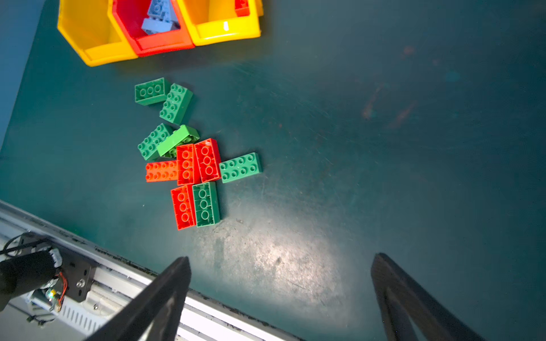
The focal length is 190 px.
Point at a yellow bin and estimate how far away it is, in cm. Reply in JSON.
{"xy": [213, 23], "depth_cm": 31.3}
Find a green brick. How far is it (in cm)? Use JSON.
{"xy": [241, 167], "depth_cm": 30.7}
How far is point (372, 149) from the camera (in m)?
0.286
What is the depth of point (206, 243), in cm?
32.3
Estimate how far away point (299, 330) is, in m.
0.280
